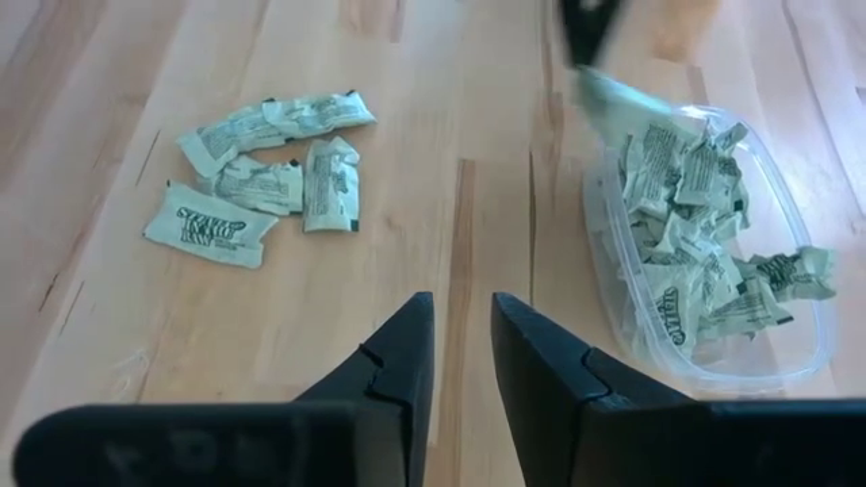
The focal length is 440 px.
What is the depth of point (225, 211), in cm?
21.7
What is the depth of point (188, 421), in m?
0.03
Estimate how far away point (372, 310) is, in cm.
21.5
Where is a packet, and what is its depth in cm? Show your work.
Pixel: (199, 223)
Edge pixels: (160, 210), (263, 246)
Span in the image = √((263 - 160)² + (246 - 210)²) = 109 px
True span ≈ 5.4 cm
Depth = focal length · true span / span in the image = 440 · 5.4 / 109 = 21.8 cm
